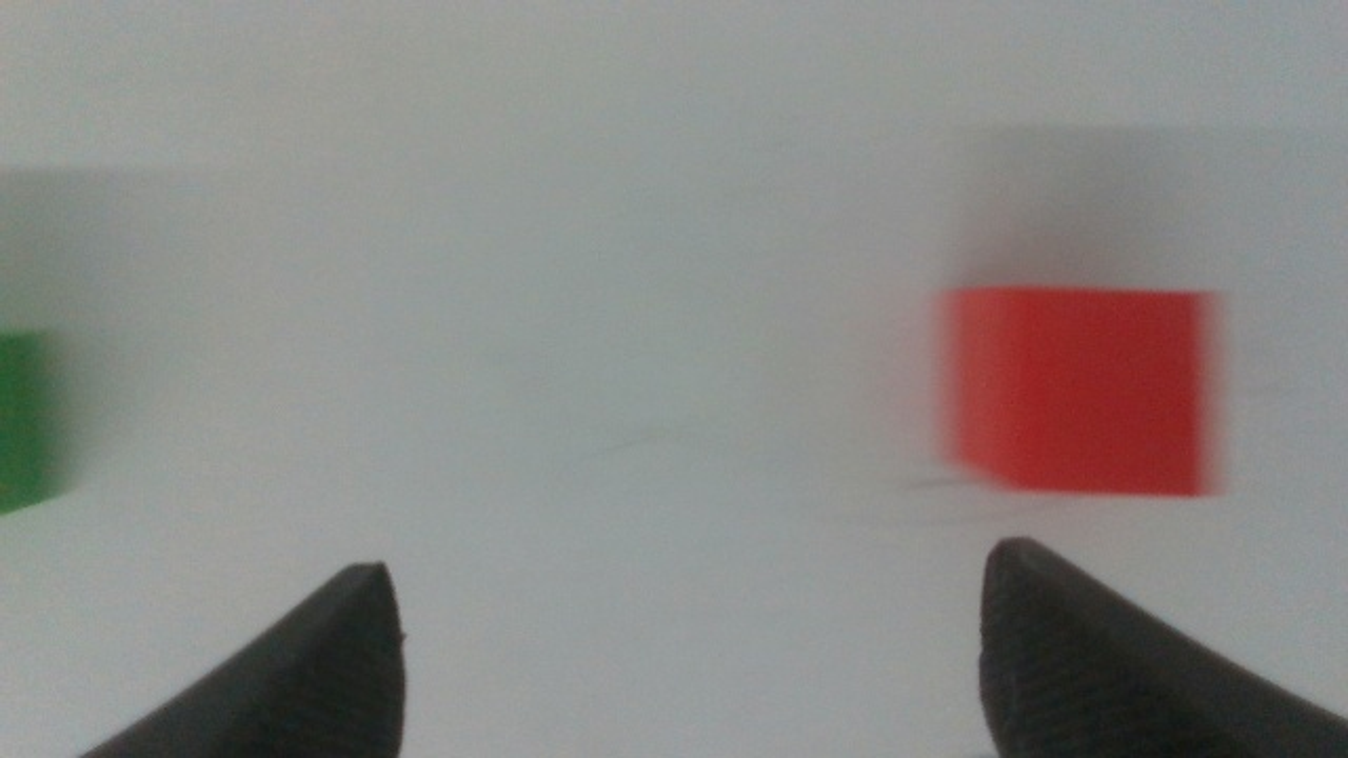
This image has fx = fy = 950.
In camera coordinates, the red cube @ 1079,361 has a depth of 20.4 cm.
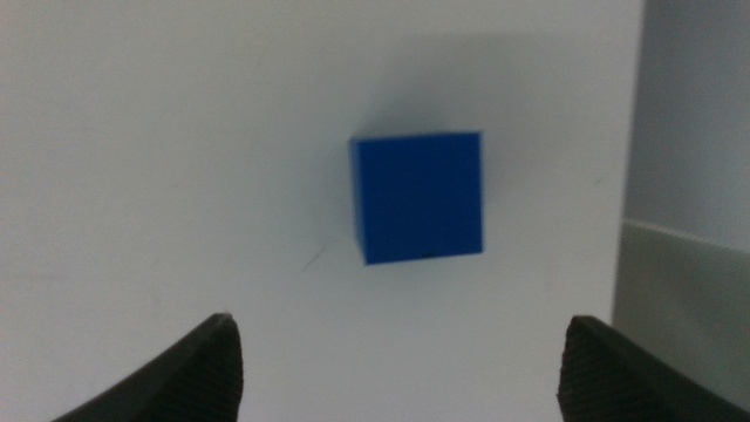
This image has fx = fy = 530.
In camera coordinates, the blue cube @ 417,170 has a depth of 21.8 cm.
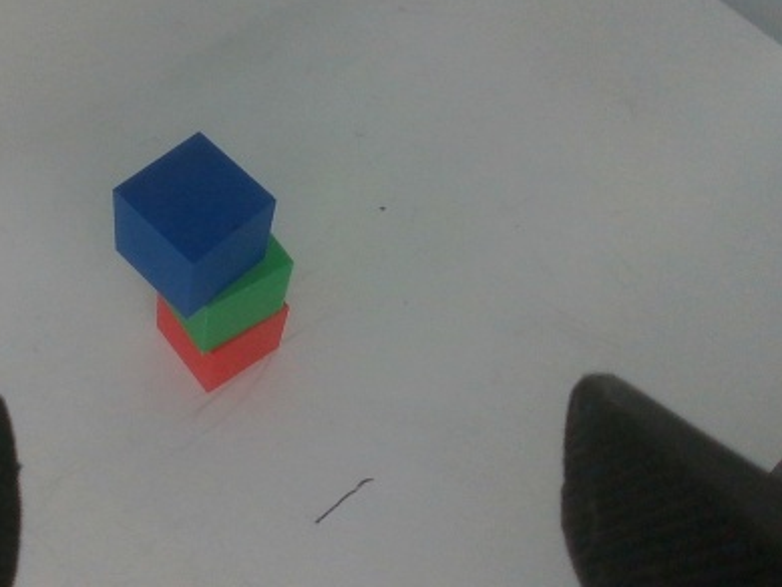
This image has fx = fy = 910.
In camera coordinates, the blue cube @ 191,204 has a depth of 40.2 cm.
